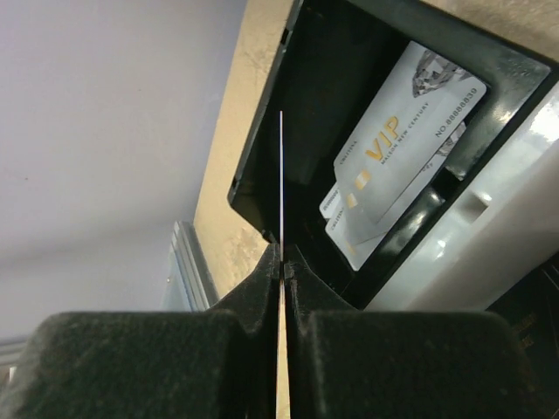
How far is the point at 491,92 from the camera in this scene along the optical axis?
0.083 m

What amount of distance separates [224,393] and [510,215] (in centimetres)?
8.3

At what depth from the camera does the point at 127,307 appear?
69.5 centimetres

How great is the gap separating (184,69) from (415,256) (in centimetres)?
42.7

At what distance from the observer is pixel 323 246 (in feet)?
0.777

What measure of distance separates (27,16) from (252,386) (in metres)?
0.451

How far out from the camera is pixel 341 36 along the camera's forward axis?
167 mm

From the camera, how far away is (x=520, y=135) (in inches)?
3.08

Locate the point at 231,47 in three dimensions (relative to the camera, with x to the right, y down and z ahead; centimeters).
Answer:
(-7.1, -21.6, 44.3)

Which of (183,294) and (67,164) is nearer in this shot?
(67,164)

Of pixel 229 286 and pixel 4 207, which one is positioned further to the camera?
pixel 4 207

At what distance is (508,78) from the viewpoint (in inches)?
3.15

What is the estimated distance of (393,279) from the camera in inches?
4.30

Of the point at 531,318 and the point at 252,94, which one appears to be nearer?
the point at 531,318

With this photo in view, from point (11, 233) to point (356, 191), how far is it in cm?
52.6

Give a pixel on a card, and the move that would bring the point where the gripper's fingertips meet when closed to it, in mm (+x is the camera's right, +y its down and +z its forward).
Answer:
(281, 175), offset (-1, -40, 62)

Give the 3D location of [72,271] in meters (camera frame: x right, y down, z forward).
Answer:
(-0.363, 0.097, 0.578)

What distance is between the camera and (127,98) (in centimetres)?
43.7
